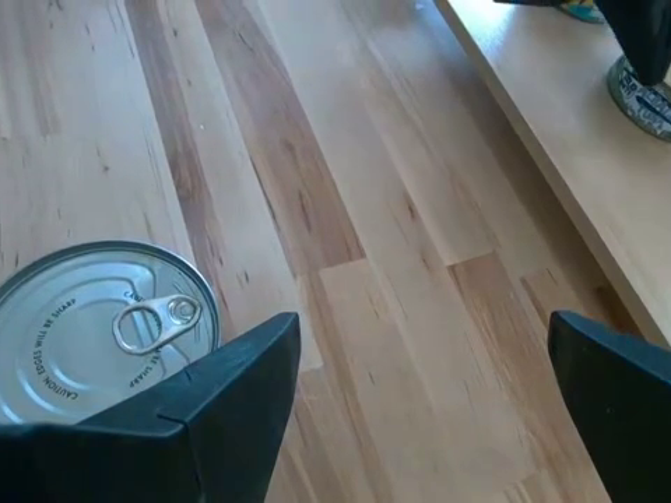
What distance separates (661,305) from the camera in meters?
0.226

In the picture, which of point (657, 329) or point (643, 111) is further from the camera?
point (643, 111)

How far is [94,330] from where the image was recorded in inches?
7.37

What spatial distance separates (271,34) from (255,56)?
0.091 ft

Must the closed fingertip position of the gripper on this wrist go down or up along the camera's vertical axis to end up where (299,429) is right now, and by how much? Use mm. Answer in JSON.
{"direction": "down", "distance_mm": 62}

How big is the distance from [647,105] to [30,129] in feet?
1.227

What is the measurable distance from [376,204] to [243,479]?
21.4 centimetres

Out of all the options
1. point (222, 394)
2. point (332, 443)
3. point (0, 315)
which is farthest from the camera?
point (332, 443)

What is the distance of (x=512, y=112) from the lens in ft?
0.925

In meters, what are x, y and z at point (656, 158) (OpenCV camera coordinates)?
(0.215, -0.063, 0.280)

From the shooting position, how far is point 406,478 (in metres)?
0.207

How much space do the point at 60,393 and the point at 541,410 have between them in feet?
0.721

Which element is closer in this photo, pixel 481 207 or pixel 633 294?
pixel 633 294

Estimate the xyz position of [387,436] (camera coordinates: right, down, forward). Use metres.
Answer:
(0.025, 0.088, 0.214)

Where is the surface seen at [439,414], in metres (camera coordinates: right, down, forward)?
(0.053, 0.082, 0.223)

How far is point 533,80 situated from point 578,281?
0.138m

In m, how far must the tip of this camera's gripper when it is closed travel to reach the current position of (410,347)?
0.135

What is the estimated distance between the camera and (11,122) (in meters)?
0.258

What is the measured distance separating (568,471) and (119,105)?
317mm

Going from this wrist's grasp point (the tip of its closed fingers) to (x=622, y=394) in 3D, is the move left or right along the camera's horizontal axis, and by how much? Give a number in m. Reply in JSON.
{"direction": "right", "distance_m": 0.026}

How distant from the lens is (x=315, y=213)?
0.265 metres

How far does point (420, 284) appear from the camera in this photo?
10.06 inches

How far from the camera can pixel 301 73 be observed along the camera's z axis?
316 millimetres

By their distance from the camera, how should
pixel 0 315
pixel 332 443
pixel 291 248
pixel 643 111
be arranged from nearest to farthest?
pixel 0 315 < pixel 332 443 < pixel 291 248 < pixel 643 111

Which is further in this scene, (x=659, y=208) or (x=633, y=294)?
(x=659, y=208)

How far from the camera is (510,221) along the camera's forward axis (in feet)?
0.950

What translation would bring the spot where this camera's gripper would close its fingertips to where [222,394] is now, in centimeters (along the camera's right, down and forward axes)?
(-4.0, 0.2, -3.9)
